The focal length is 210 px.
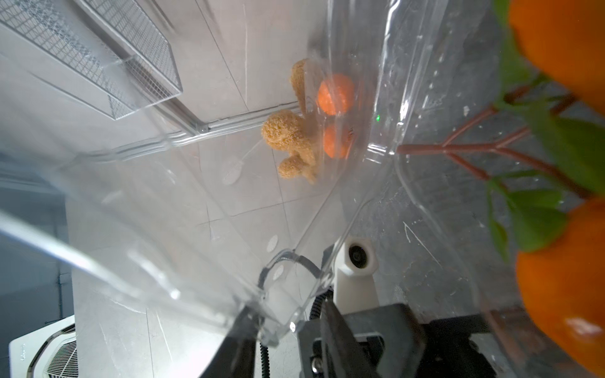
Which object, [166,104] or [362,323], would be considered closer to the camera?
[362,323]

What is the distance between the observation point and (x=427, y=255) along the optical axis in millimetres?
233

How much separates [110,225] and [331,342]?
2.651 feet

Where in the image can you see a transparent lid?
[202, 202]

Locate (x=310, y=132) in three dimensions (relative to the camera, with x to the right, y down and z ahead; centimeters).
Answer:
(3.8, -10.5, 41.8)

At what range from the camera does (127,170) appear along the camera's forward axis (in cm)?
65.6

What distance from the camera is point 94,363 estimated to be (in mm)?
674

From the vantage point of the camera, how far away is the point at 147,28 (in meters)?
0.350

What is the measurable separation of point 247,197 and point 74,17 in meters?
0.507

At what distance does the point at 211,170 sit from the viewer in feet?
2.391

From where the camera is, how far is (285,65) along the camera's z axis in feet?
1.731

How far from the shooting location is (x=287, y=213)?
659 mm

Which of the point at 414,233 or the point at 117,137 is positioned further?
the point at 117,137

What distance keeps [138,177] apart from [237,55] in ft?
1.549

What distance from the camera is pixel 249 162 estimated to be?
2.366 feet

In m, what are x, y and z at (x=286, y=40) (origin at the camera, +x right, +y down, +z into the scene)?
(-0.009, -0.298, 0.455)

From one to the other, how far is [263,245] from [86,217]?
2.016 feet
